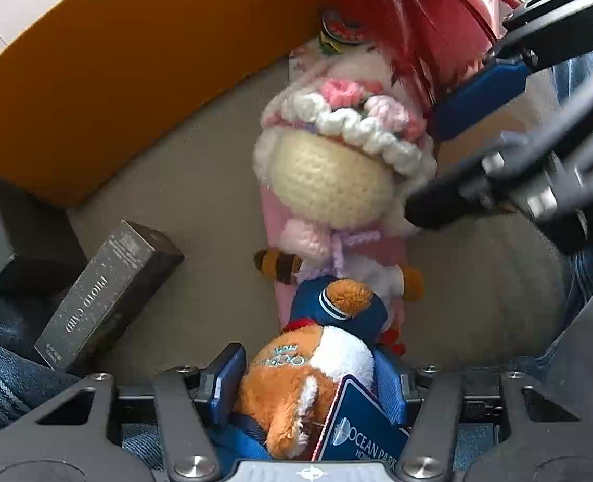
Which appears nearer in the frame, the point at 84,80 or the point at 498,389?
the point at 498,389

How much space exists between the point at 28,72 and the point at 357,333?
0.177 meters

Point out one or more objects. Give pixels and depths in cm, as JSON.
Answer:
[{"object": "crocheted doll", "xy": [335, 159], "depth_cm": 14.3}, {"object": "open orange box", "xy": [101, 70], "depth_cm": 15.8}, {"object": "orange fox plush", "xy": [309, 382], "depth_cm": 11.2}]

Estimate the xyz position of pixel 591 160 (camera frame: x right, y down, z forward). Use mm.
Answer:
(65, -19, 67)

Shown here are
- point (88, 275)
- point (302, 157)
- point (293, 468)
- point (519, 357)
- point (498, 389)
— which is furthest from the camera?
point (519, 357)

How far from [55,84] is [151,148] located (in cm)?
9.3

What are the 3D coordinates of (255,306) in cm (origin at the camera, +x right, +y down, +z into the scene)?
(-2.5, 3.8, 22.8)

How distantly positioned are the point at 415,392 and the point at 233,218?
6.33 inches

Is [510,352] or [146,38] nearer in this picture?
[146,38]

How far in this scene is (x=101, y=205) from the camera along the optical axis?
0.754 ft

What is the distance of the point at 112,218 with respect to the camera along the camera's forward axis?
22.9 centimetres

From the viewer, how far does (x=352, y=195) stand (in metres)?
0.145

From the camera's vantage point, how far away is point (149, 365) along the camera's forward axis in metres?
0.216

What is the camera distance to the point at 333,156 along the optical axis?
14.3 centimetres

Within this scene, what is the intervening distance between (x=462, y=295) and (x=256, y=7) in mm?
216

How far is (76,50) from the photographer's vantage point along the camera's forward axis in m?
0.139

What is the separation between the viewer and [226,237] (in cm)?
23.1

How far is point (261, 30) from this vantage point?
0.662 ft
